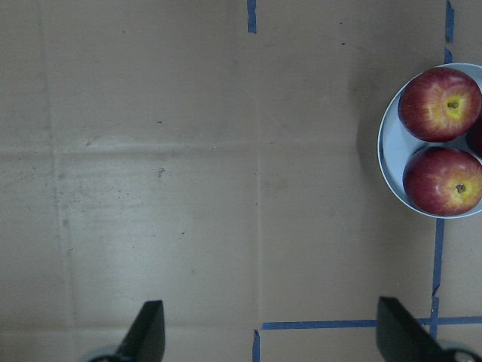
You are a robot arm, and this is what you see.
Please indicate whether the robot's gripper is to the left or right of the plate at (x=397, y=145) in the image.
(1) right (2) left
2
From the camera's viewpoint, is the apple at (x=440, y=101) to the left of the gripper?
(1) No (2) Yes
1
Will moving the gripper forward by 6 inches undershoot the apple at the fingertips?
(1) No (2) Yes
2
